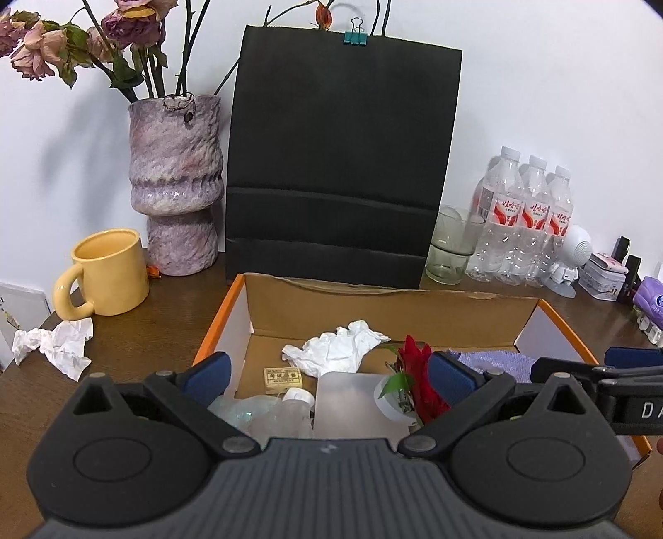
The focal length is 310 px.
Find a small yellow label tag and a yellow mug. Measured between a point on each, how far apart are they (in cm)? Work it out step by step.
Small yellow label tag: pixel (283, 378), depth ≈ 24.4 cm
Yellow mug: pixel (106, 274), depth ≈ 27.4 cm
Gap in the image plane ≈ 22.3 cm
Depth gap = 27.4 - 24.4 = 3.0 cm
Straight-line distance = sqrt(gap in the image plane^2 + depth gap^2) = sqrt(22.3^2 + 3.0^2) = 22.5 cm
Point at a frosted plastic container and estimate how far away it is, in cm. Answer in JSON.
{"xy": [352, 404], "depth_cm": 19.2}
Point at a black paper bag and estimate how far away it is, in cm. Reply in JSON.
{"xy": [344, 166], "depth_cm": 32.7}
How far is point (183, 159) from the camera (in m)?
0.31
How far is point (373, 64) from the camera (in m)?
0.28
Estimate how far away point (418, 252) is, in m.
0.37
